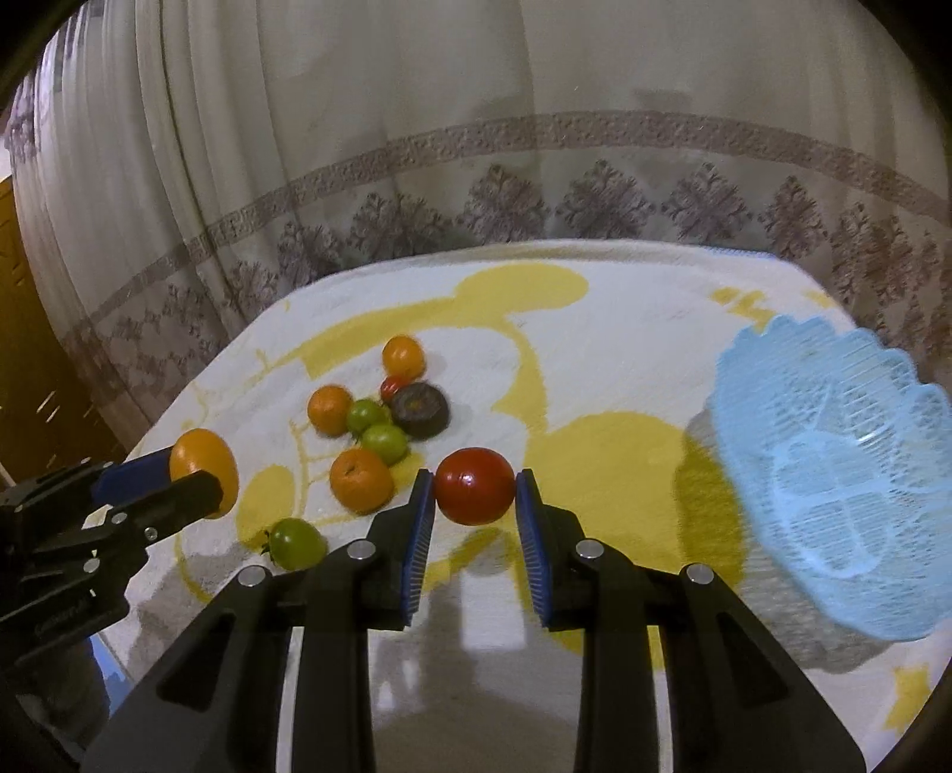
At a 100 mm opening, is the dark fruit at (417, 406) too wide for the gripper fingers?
nope
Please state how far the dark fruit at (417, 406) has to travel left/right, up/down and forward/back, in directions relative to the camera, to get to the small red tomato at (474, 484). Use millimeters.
right: 38 mm, down: 20 mm, back: 130 mm
